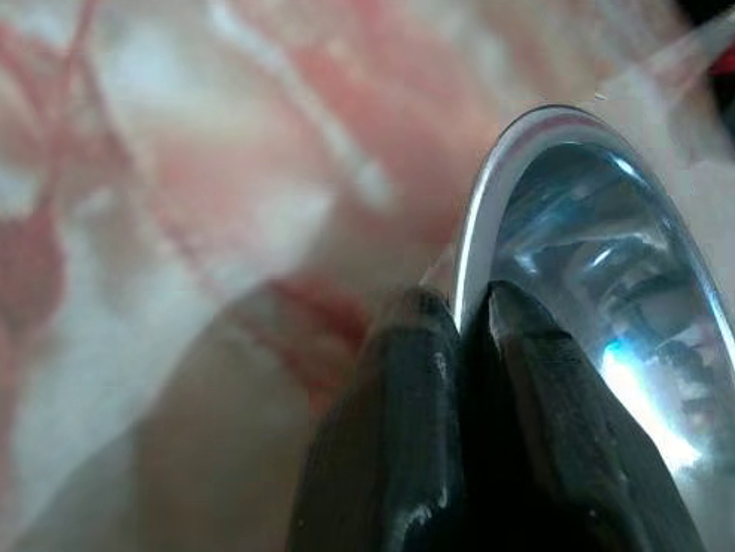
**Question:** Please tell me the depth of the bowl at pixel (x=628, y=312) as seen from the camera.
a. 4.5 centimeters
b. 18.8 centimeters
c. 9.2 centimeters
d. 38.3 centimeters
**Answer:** b

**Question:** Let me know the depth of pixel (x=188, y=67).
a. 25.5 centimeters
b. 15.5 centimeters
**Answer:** b

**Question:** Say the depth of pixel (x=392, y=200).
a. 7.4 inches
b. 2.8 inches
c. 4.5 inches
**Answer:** a

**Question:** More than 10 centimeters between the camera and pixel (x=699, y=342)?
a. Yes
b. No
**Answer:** a

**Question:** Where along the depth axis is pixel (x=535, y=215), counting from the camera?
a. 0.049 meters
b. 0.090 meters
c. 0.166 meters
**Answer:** c

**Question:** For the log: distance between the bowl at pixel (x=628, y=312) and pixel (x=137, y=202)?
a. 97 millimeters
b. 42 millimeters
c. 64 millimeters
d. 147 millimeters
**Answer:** d

